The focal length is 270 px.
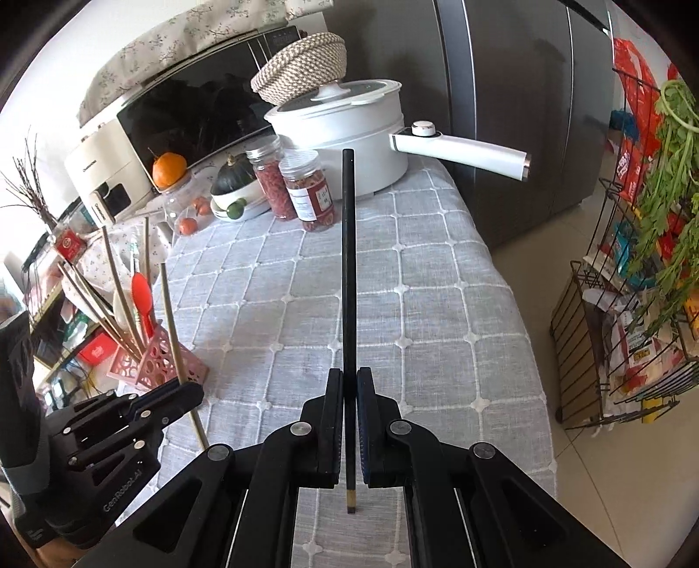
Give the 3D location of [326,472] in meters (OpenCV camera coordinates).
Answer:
(-0.007, 0.045, 0.063)

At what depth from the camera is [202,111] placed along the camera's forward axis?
411 millimetres

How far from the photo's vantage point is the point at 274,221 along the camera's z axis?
17.87 inches

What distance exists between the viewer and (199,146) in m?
0.471

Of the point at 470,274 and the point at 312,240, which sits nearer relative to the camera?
the point at 470,274

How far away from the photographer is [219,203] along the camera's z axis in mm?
443

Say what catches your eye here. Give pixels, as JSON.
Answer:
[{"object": "black chopstick", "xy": [348, 271]}]

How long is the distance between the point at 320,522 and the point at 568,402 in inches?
18.82

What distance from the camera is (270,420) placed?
0.822 ft

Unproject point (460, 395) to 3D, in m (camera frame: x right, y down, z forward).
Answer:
(0.101, 0.081, 0.225)

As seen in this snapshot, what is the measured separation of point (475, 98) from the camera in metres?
0.322

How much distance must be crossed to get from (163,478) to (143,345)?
172 mm

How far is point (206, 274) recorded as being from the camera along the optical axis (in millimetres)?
414

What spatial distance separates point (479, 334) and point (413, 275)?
0.358ft

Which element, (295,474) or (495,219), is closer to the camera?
(295,474)

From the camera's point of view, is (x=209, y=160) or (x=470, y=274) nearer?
(x=470, y=274)

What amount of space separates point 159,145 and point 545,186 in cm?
100.0

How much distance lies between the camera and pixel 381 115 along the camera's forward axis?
1.045 ft
